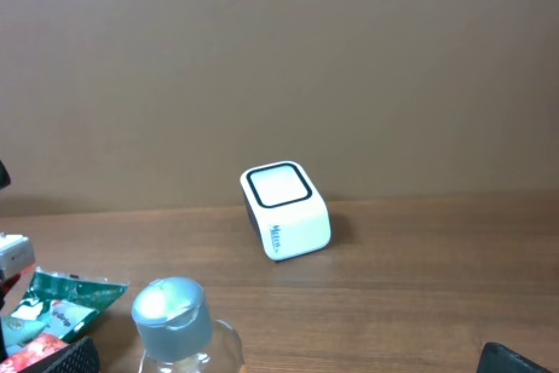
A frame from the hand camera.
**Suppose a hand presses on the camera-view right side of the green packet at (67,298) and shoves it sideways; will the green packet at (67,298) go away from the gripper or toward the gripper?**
Away from the gripper

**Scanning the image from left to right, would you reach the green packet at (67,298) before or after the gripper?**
Before

